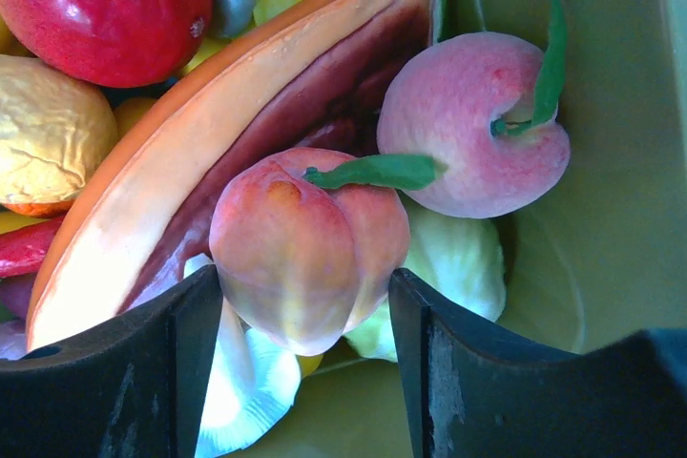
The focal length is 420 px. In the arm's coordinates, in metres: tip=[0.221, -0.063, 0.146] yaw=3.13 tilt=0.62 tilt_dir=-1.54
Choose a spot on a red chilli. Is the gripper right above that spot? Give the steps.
Red chilli: pixel (4, 255)
Where the gripper would land: (306, 279)
Error right in the picture ≈ -0.158 m
Error up in the picture ≈ -0.010 m (measured parallel to the ground, though from here the point appears above the landing spot)
Picture right, in the arm's axes = (cos(yaw), sin(yaw)) = (cos(3.13), sin(3.13)) = (-1.000, 0.012)
Picture up, in the arm's axes = (-sin(yaw), cos(yaw)) = (-0.012, -1.000)
Move = error right × picture right + error up × picture up = -0.158 × (-1.000, 0.012) + (-0.010) × (-0.012, -1.000) = (0.158, 0.008) m
Goal = tip + move = (0.221, -0.063) + (0.158, 0.008) = (0.379, -0.055) m
Length of the move = √(0.158² + 0.008²) = 0.158 m
Lined up (within 0.02 m)? 0.158 ≥ 0.02, so no
